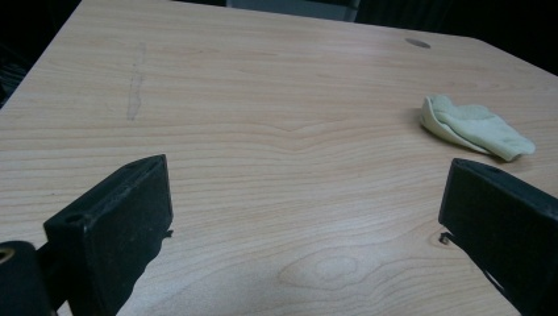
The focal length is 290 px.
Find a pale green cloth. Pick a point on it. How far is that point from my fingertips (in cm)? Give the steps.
Where the fingertips would meet: pixel (303, 177), depth ≈ 11.4 cm
Pale green cloth: pixel (467, 125), depth ≈ 28.0 cm
Ahead = object depth - fingertip depth = 28.0 - 11.4 = 16.6 cm
Right of the fingertips ≈ 17.6 cm
Down from the fingertips ≈ -4.0 cm
Total distance = √(ahead² + right² + down²) = √(16.6² + 17.6² + (-4.0)²) = 24.5 cm
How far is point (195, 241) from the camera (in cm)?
14.8
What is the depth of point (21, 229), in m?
0.14
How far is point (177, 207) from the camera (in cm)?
16.2
